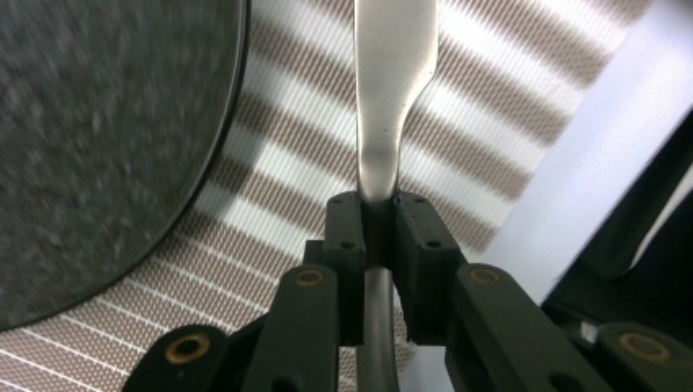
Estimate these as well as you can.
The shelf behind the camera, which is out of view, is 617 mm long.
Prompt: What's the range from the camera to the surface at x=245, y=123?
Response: 4.9 inches

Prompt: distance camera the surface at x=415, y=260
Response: 3.0 inches

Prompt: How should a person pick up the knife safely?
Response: Hold it by the handle.

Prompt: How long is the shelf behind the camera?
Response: 617 mm

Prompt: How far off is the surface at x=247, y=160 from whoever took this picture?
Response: 5.1 inches

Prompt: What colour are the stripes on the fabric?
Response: The stripes are greyish brown and white.

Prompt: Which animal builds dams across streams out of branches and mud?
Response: Beavers build dams out of branches and mud.

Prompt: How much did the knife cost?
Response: Can't tell from the photo.

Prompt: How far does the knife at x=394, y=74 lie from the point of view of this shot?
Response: 3.8 inches

